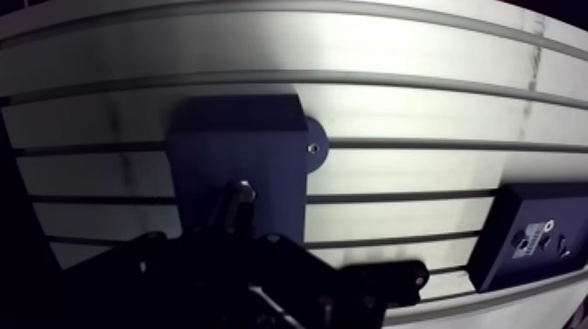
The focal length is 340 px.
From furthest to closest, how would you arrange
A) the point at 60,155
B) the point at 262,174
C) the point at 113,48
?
1. the point at 60,155
2. the point at 113,48
3. the point at 262,174

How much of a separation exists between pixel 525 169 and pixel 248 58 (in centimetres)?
27.5

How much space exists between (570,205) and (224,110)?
1.290 ft

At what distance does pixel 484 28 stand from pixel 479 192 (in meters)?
0.155

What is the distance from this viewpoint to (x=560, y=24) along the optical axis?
0.202 metres

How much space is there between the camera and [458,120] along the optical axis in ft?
0.799

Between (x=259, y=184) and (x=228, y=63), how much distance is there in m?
0.090

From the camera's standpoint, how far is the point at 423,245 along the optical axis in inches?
12.13

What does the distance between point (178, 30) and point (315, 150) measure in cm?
12.8

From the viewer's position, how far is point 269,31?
207 mm

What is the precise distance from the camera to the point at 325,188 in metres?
0.267

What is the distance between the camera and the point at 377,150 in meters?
0.254

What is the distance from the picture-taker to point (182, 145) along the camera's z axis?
0.552ft

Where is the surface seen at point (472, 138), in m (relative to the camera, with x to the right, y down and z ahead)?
(0.154, -0.029, 0.252)

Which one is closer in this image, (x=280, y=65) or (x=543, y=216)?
(x=280, y=65)

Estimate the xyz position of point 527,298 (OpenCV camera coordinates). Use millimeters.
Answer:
(340, 180, 369)

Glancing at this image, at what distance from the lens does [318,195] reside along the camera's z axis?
278 mm

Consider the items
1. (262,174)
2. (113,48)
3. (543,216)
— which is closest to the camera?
(262,174)

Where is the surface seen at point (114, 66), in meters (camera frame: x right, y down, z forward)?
(-0.127, -0.077, 0.209)

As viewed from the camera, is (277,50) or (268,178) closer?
(268,178)

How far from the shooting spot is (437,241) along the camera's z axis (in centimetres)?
30.7

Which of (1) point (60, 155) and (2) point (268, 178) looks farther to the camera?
(1) point (60, 155)

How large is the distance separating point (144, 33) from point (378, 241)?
0.870 feet
